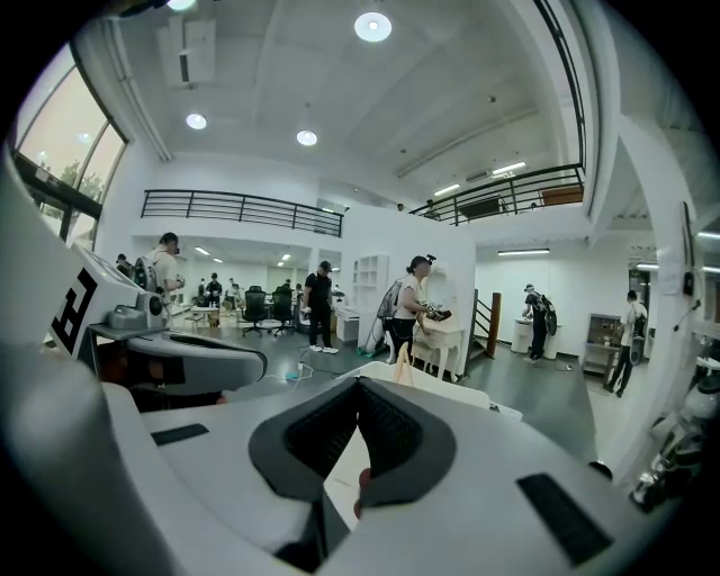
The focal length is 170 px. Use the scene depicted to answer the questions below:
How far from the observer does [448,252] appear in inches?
89.13

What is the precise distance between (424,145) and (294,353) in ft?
21.740

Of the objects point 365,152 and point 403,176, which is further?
point 403,176

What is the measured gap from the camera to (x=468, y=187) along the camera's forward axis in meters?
5.319

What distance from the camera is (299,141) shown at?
3.414 m

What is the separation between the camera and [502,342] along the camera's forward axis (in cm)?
352.9

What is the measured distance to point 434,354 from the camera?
2296 millimetres

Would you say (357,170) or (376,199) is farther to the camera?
(376,199)

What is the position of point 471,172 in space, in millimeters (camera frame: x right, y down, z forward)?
(4125, -4519, 4878)

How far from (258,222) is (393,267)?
371.4cm

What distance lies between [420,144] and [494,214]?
3.343 meters

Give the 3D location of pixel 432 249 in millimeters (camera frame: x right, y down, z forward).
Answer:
(1104, -692, 2469)

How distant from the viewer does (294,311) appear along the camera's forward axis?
4.218 meters

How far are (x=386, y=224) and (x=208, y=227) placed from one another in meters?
4.344

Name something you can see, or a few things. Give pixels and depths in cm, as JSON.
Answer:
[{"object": "black-railed mezzanine", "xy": [231, 208], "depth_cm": 354.3}]

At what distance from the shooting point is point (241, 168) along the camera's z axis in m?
3.613

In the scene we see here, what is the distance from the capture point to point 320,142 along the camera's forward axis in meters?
4.036

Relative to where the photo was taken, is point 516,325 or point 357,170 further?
point 357,170
